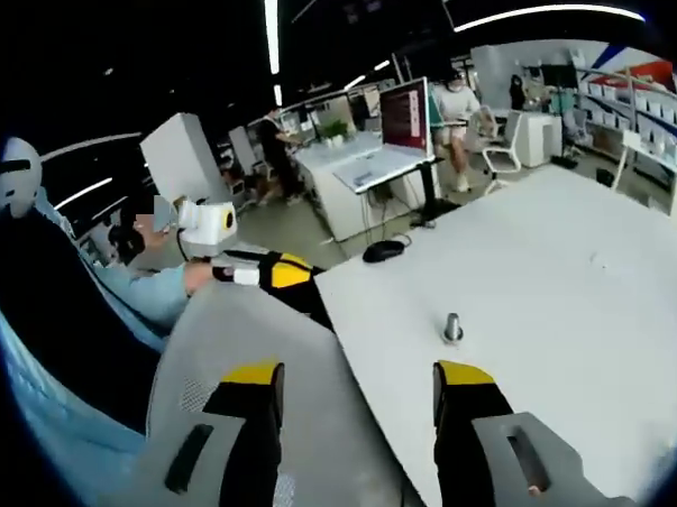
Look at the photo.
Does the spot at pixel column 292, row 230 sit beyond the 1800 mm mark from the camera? yes
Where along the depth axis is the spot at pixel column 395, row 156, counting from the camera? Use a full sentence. The camera is separated from the spot at pixel column 395, row 156 by 734 mm.
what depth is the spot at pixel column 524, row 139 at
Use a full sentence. The camera sees the spot at pixel column 524, row 139 at a depth of 2026 mm.
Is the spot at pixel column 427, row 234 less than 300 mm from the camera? no
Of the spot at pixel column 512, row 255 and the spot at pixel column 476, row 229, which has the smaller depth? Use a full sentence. In the comparison between the spot at pixel column 512, row 255 and the spot at pixel column 476, row 229, the closer to the camera is the spot at pixel column 512, row 255.
